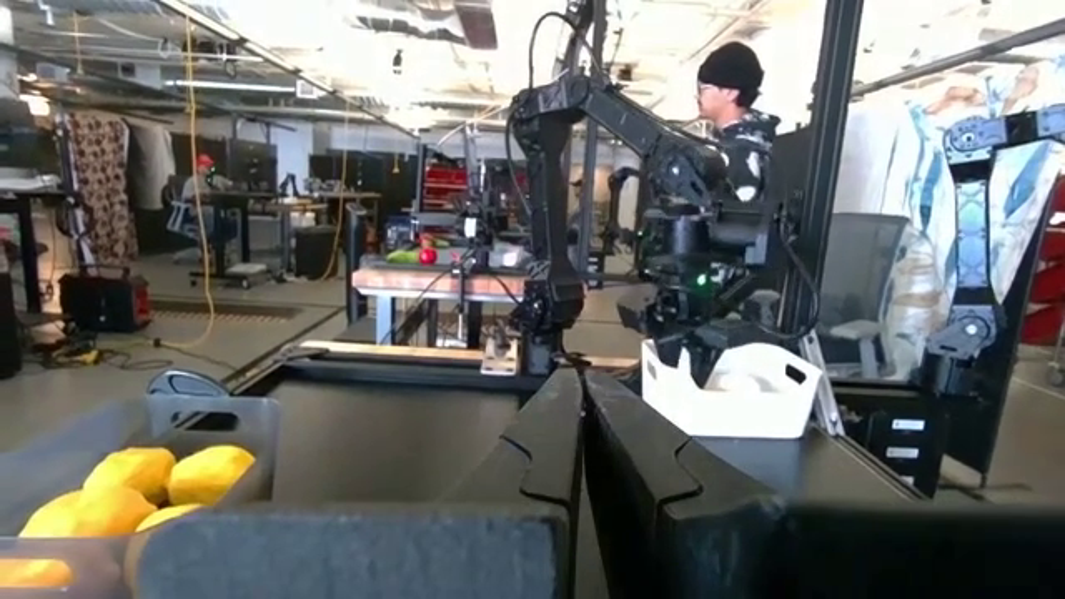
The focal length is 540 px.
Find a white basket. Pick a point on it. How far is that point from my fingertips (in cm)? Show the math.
Where the fingertips would meet: at (585, 398), depth: about 11.0 cm
White basket: at (741, 413), depth: about 62.2 cm
Ahead = object depth - fingertip depth = 62.2 - 11.0 = 51.2 cm
Right of the fingertips: about 22.7 cm
Down from the fingertips: about 10.7 cm
Distance = sqrt(ahead^2 + right^2 + down^2) = sqrt(51.2^2 + 22.7^2 + 10.7^2) = 57.0 cm
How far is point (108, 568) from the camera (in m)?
0.277
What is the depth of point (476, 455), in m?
0.546
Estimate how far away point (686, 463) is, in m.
0.067
